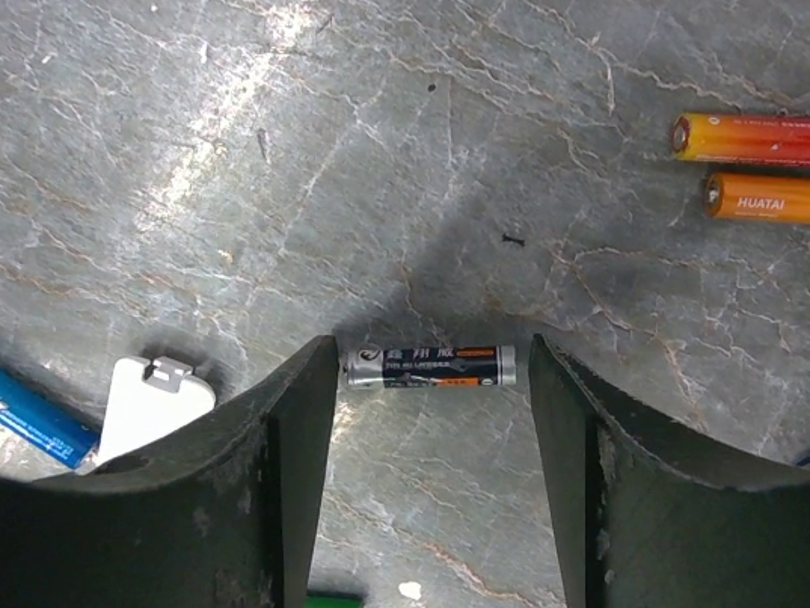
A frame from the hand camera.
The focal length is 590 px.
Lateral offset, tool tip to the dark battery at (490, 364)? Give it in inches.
0.6 in right.

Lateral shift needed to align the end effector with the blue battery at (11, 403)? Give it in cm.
11.0 cm left.

